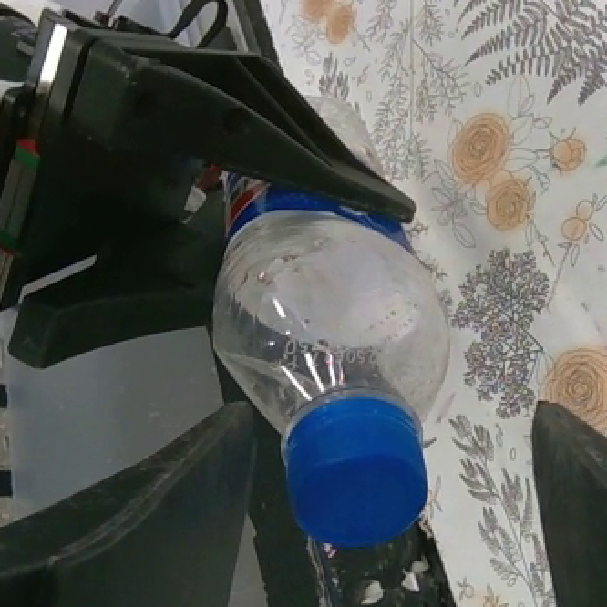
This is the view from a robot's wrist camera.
When the blue cap @ (356, 473) is moved to the bottle, is the motion up or down in the image?
Up.
Is the bottle positioned left of the gripper? Write 1 for yes and 0 for no.
1
Would a 0.045 meters forward shift leave the gripper's fingertips short of the bottle? Write 1 for yes and 0 for no.
0
